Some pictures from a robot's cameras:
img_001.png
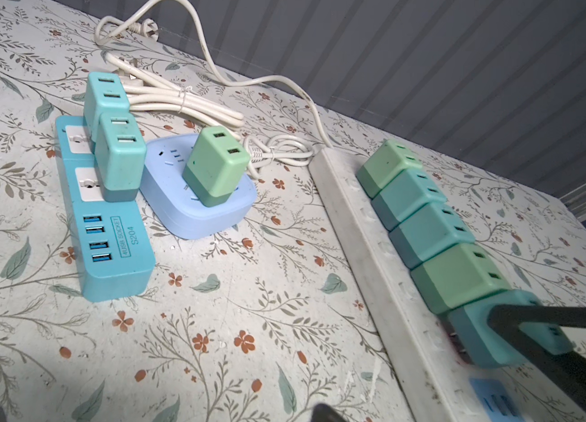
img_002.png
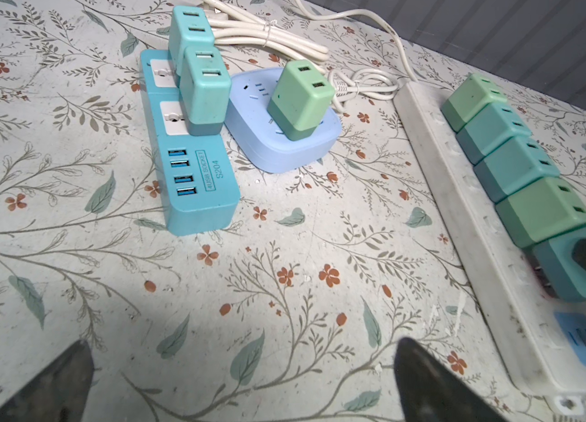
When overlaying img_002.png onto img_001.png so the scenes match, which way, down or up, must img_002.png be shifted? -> down
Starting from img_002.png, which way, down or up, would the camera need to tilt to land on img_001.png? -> up
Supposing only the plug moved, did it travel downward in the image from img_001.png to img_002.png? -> no
